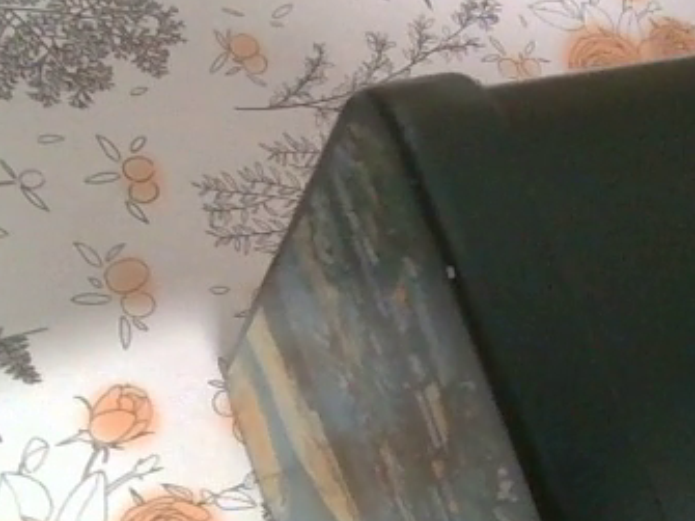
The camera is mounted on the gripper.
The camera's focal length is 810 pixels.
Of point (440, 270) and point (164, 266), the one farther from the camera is point (164, 266).
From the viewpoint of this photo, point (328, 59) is 31cm away.
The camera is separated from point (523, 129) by 11cm.
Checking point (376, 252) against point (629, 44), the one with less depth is point (376, 252).
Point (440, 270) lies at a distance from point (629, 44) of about 29cm.
